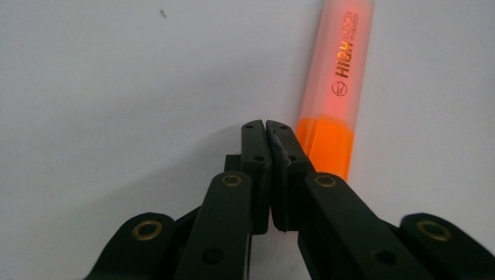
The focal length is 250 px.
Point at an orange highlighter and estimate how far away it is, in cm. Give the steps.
Position in the image: (330, 102)
Opposite edges: (307, 82), (360, 90)
Span in the image = √((360 − 307)² + (90 − 82)²) = 54 px
Physical span ≈ 2.5 cm
Distance from the camera = focal length × physical span / span in the image = 250 × 2.5 / 54 = 11.6 cm
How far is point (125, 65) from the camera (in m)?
0.117
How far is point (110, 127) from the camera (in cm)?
10.8
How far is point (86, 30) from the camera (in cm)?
11.9
